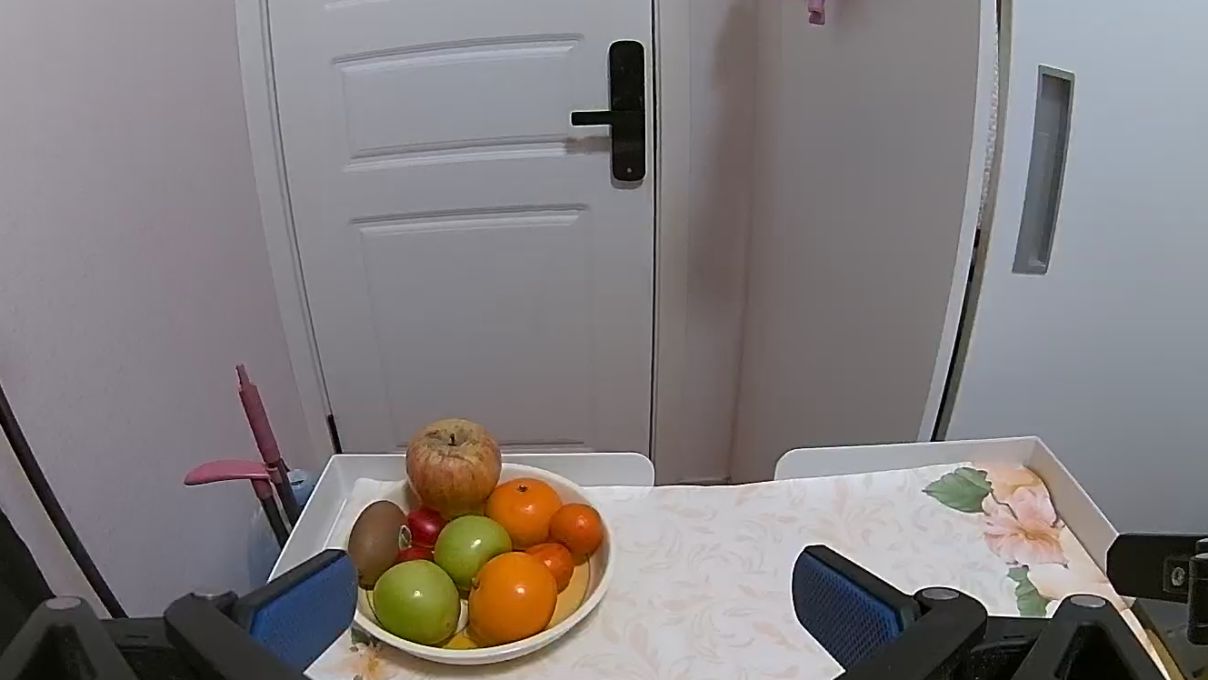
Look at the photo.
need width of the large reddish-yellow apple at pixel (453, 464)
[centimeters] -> Best guess: 6.9cm.
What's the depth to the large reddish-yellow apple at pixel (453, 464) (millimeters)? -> Around 469mm.
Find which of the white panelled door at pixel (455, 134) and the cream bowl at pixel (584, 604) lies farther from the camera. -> I think the white panelled door.
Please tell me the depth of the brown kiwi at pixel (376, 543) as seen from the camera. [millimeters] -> Close to 445mm.
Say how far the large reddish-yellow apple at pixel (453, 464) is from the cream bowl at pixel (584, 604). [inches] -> About 5.4in, straight-line.
